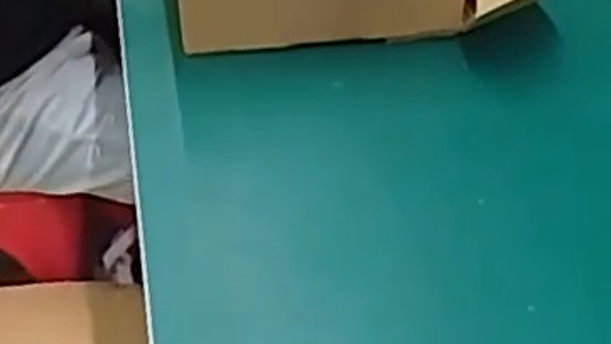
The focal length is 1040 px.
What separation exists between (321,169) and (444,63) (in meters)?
0.136

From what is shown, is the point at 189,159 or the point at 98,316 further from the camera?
the point at 98,316

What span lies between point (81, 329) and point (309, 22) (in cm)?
41.5

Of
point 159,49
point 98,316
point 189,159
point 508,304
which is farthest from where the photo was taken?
point 98,316

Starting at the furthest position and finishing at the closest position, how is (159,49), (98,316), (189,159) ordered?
(98,316), (159,49), (189,159)

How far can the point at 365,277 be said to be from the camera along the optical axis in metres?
0.511

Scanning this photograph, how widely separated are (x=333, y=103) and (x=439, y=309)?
0.544 feet

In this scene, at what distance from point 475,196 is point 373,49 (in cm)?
15.7

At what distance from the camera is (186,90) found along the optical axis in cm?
64.4

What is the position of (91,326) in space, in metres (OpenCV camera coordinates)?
(-0.189, 0.136, 0.940)

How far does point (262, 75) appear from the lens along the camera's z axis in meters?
0.647

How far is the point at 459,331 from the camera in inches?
19.46

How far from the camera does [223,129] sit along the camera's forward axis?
607 millimetres

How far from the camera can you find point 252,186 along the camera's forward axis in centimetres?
56.1

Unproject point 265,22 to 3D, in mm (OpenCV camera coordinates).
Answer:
(-25, -94, 649)

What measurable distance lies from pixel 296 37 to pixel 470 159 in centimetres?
15.5

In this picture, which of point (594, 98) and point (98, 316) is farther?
point (98, 316)

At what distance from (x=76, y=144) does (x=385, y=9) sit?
1.245 ft

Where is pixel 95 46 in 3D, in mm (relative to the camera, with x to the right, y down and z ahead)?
(-202, -121, 999)

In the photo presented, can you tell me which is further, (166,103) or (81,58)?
(81,58)

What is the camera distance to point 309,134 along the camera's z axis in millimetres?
595

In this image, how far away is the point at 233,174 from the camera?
57.0 cm

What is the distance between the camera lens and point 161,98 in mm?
643
